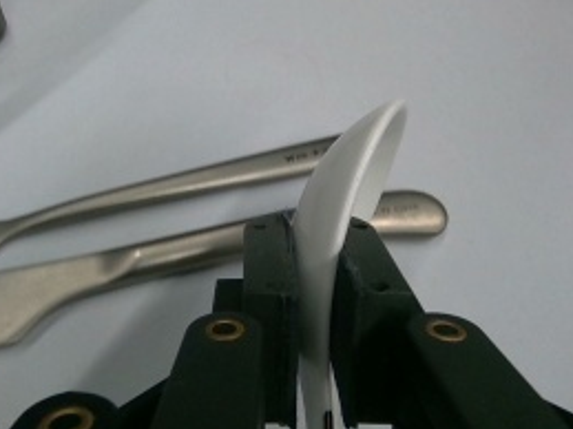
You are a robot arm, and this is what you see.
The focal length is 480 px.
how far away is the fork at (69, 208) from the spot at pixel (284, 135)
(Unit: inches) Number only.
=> 3.1
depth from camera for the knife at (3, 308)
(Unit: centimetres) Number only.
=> 12.7
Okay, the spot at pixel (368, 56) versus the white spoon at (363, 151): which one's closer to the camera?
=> white spoon at (363, 151)
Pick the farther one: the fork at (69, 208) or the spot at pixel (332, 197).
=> fork at (69, 208)
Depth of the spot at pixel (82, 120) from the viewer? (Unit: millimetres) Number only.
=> 167
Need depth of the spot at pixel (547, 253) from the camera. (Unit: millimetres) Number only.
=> 178
